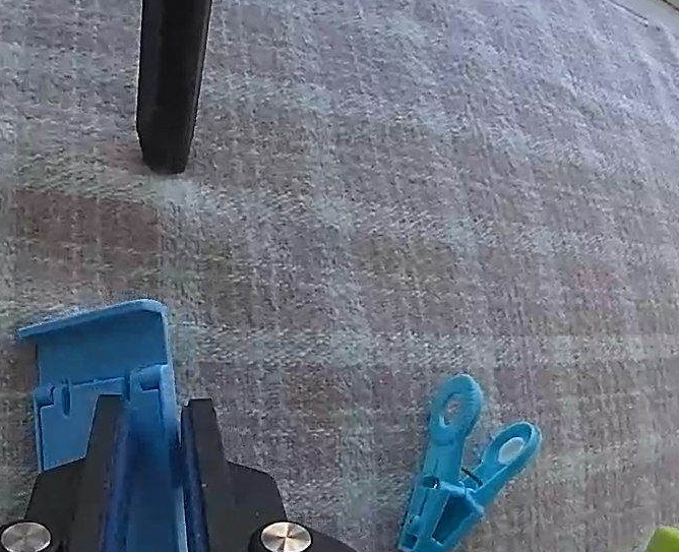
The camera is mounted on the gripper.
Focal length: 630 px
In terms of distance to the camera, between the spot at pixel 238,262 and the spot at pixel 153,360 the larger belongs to the spot at pixel 238,262.
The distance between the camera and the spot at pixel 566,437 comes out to 20.4 cm.
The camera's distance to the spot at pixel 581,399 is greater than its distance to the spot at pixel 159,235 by 5.5 cm.
